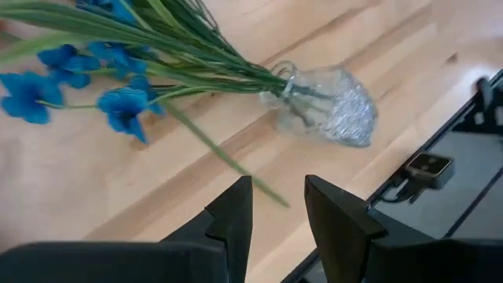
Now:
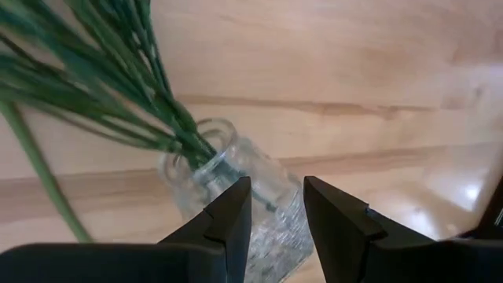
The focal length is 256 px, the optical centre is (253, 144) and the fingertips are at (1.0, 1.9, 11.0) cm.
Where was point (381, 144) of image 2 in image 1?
[386, 23]
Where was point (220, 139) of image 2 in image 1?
[287, 72]
